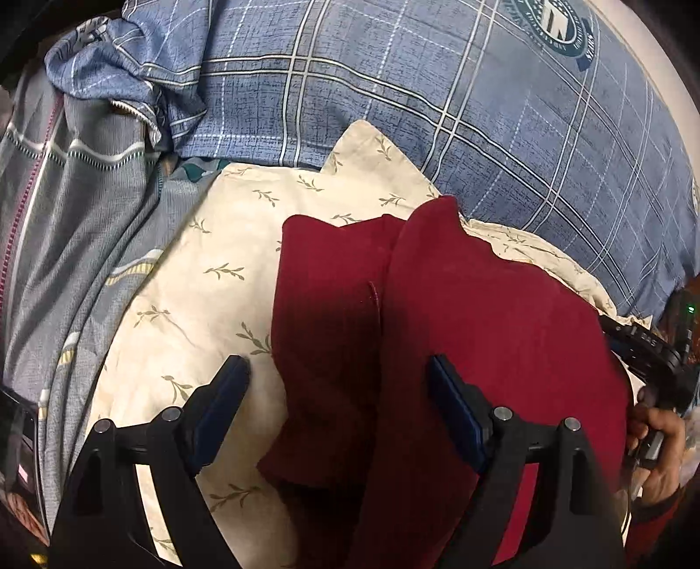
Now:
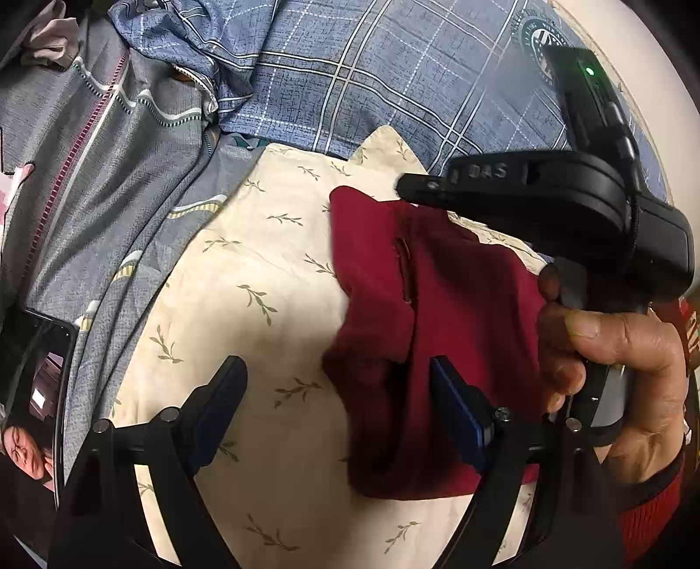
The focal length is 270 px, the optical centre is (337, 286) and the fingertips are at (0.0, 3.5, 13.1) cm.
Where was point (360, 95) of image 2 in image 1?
[322, 88]
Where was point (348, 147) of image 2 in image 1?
[321, 153]
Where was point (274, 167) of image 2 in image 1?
[225, 197]
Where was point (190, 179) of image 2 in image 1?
[133, 230]
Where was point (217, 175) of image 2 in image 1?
[157, 221]
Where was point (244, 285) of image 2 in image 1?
[168, 375]
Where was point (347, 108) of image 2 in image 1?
[310, 107]
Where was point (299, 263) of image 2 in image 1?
[230, 340]
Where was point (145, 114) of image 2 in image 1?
[77, 167]
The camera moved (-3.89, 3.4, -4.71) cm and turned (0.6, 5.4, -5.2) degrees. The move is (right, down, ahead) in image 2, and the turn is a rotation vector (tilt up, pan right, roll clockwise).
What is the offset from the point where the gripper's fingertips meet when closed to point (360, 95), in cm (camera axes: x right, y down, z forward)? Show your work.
Same point in image 1: (322, 88)
Lens distortion: too large to triangulate
Estimated depth ≈ 23.7 cm
Right of the camera ≈ 2.5 cm
Down from the camera ≈ -20.6 cm
Offset = (right, down, depth) - fingertips = (2.5, -20.6, 23.7) - (0.0, 3.5, 13.1) = (2.5, -24.1, 10.6) cm
Would closing now pinch that exact spot? no
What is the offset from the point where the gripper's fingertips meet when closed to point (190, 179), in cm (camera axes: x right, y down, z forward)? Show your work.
Same point in image 1: (133, 230)
Lens distortion: too large to triangulate
Estimated depth ≈ 18.5 cm
Right of the camera ≈ -12.0 cm
Down from the camera ≈ -8.7 cm
Offset = (right, down, depth) - fingertips = (-12.0, -8.7, 18.5) - (0.0, 3.5, 13.1) = (-12.0, -12.2, 5.4) cm
Would closing now pinch that exact spot? no
